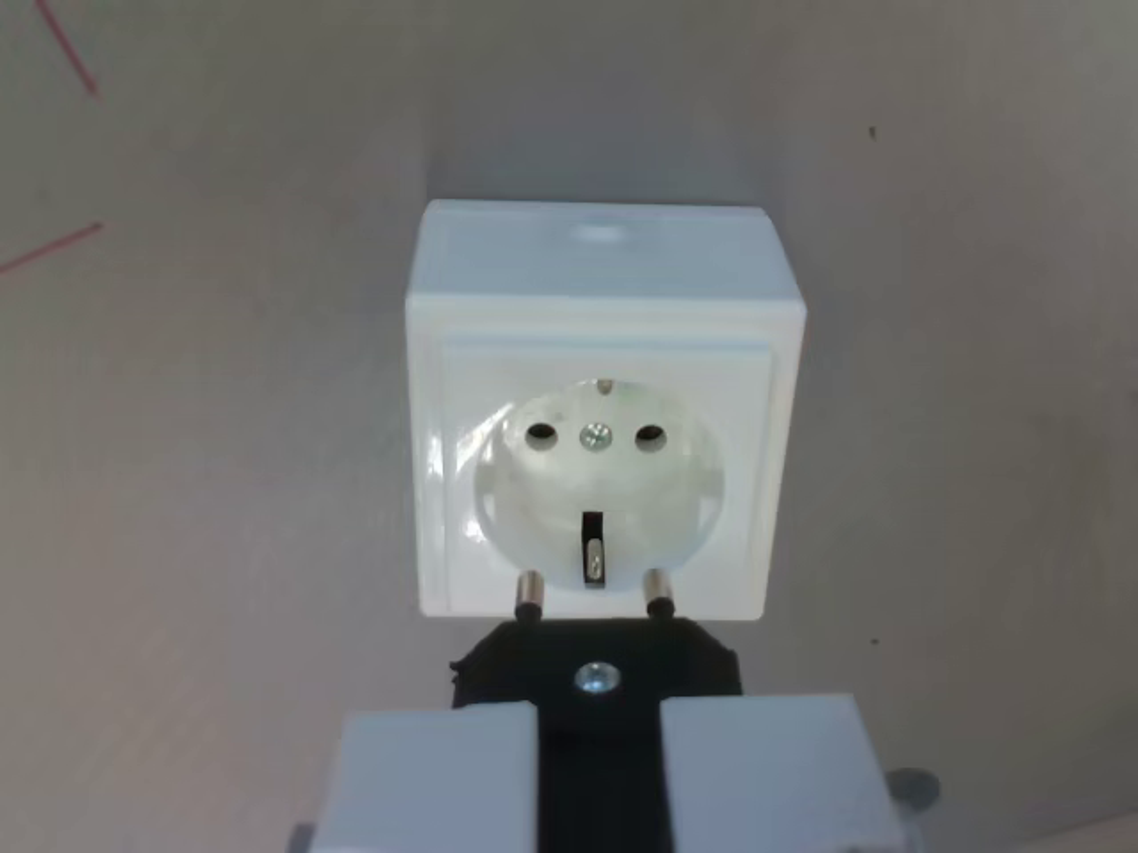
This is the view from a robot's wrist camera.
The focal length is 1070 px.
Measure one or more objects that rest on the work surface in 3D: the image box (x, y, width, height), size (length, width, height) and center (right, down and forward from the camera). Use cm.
white power socket: [405, 201, 400, 419]; [6.1, 6.0, 5.6]; [0.4, -0.7, 19.5] cm

